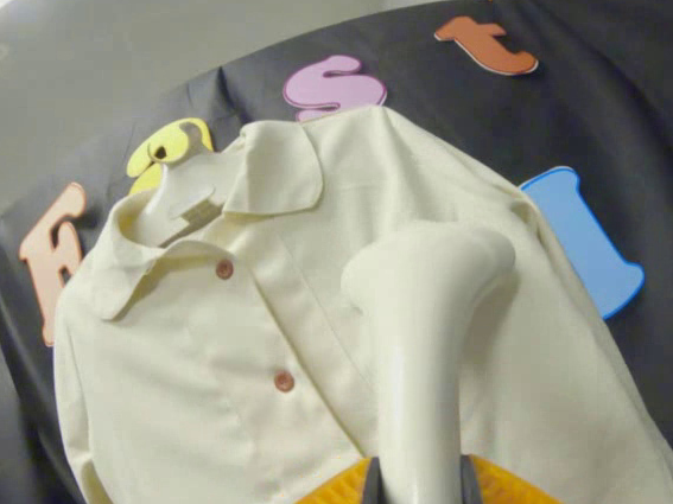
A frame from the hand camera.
The depth at the cream shirt located at (x=216, y=362) is 24.6 cm.
The spot at (x=559, y=110) is more remote from the camera than the spot at (x=116, y=221) by 35.7 cm.
The vector from the spot at (x=386, y=97) to the cream shirt located at (x=216, y=362) has a length of 67.9 cm.
